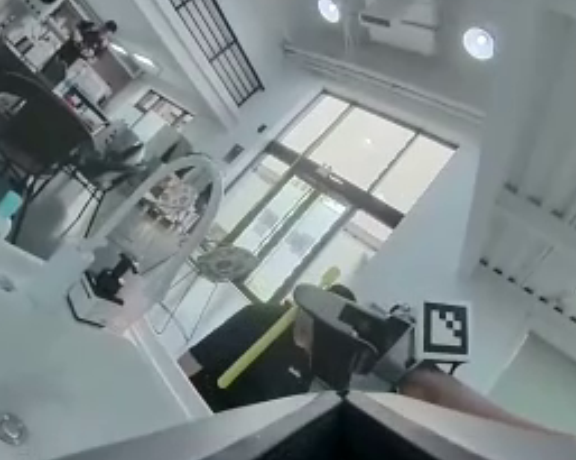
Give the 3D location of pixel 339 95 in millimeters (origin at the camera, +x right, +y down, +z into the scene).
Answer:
(898, -2449, 5829)

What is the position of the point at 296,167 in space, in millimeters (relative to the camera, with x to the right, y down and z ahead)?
(139, -1046, 5582)

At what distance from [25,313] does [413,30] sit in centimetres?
538.1

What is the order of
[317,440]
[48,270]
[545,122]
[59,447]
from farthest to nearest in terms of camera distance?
[545,122] > [48,270] > [59,447] > [317,440]

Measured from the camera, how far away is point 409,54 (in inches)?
198.00

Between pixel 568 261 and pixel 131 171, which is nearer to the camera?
pixel 131 171

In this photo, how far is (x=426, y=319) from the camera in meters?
0.322

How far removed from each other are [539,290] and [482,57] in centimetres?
303.8

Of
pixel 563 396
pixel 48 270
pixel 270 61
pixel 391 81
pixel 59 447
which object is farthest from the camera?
pixel 270 61

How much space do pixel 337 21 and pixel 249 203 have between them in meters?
3.425

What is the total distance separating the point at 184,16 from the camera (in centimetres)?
508.6

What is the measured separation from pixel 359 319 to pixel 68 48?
175.45 inches

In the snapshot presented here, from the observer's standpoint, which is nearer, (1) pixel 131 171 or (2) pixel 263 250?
(1) pixel 131 171

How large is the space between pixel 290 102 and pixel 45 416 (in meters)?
6.252

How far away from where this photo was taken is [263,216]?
5.434m

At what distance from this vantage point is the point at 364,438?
8.7 centimetres

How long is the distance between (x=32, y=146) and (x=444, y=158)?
199.05 inches

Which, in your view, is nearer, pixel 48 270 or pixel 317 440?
pixel 317 440

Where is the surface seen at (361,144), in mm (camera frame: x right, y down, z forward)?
(1207, -1418, 5402)

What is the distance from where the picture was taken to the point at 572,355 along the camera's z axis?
3016 millimetres

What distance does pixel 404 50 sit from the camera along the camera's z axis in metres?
4.962

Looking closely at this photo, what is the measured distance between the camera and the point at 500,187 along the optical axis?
2.401 meters

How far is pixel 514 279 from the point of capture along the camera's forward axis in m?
3.557
